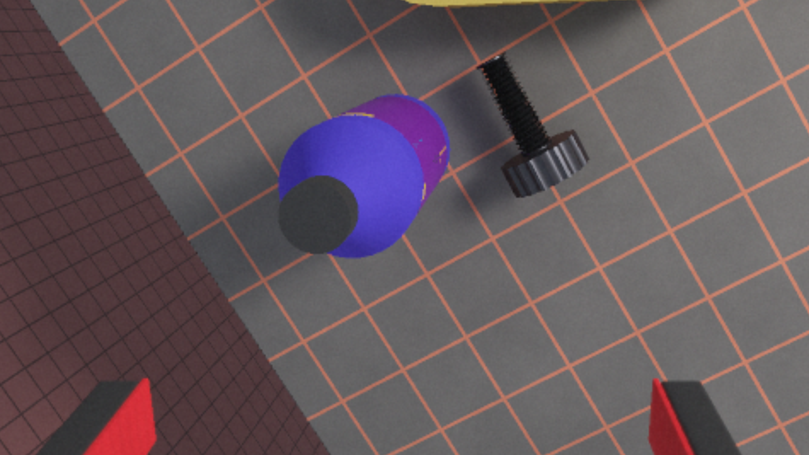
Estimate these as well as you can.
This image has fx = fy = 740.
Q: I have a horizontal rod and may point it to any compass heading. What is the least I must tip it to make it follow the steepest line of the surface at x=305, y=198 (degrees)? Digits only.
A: 0
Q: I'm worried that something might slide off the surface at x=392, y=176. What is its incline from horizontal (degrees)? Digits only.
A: 58
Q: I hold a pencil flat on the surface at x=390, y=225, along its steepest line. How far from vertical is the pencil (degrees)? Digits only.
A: 32
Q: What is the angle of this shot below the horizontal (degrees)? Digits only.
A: 71
